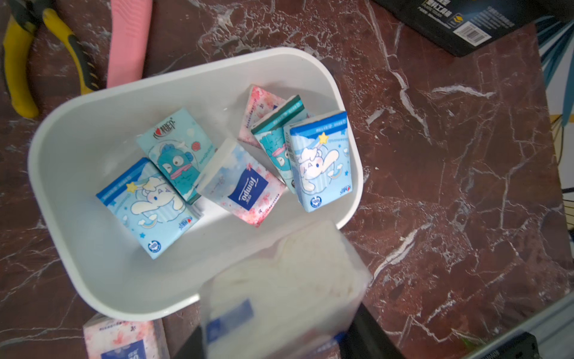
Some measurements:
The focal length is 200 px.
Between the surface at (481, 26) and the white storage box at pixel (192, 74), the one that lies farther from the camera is the surface at (481, 26).
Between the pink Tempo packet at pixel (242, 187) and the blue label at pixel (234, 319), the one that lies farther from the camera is the pink Tempo packet.
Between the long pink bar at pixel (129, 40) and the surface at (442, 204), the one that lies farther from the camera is the surface at (442, 204).
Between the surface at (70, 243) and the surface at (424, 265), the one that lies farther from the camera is the surface at (424, 265).
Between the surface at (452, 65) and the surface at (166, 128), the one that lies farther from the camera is the surface at (452, 65).
